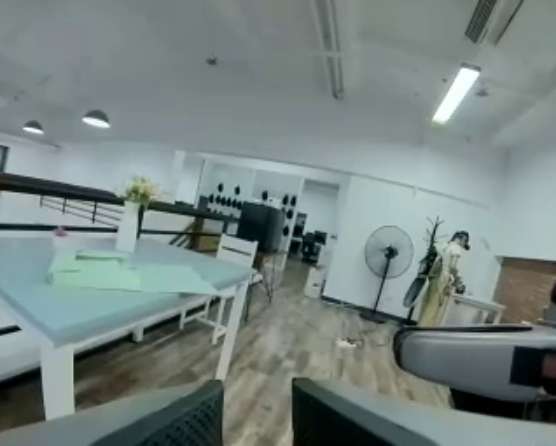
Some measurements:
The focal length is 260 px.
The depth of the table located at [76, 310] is 17.8 inches.
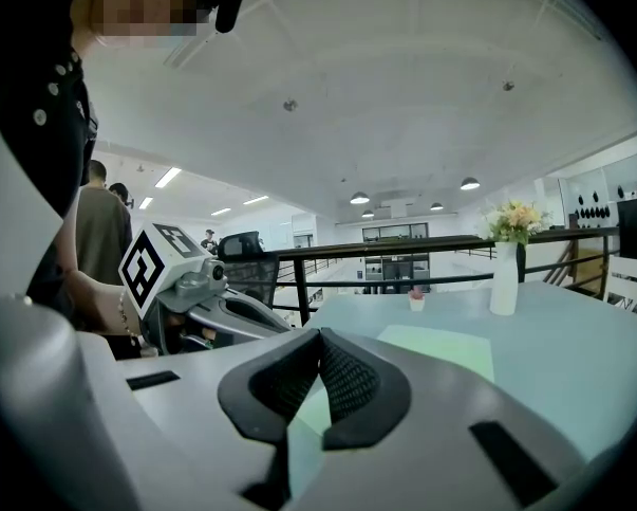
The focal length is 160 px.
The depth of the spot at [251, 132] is 89.0 inches.
